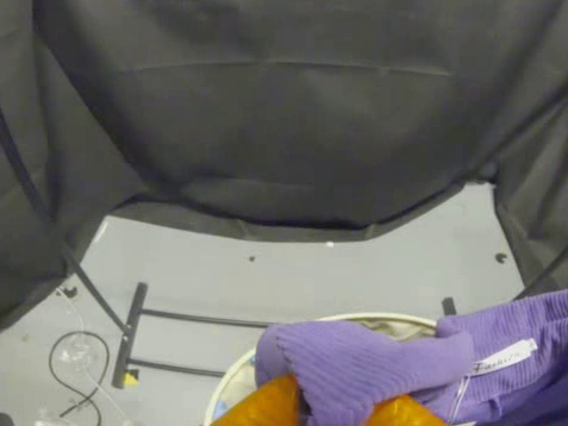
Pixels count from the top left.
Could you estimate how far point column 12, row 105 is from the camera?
0.620 metres
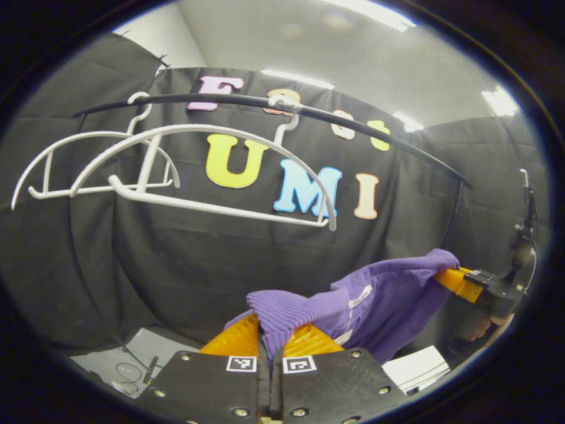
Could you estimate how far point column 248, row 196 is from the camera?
0.930 metres
